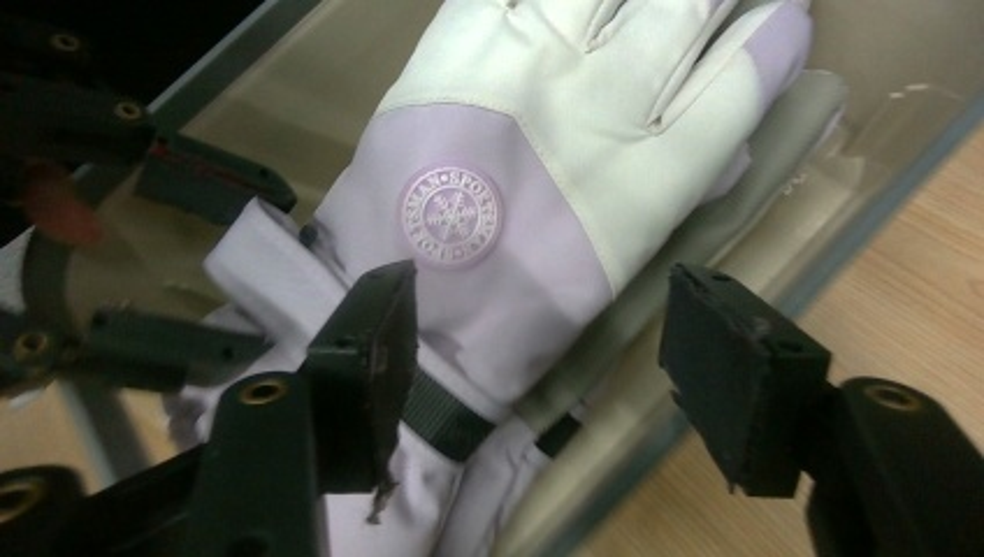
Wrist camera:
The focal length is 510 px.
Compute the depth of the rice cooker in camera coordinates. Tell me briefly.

I can't tell, because I don't see any rice cooker.

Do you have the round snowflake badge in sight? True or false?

true

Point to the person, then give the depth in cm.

I don't see a person.

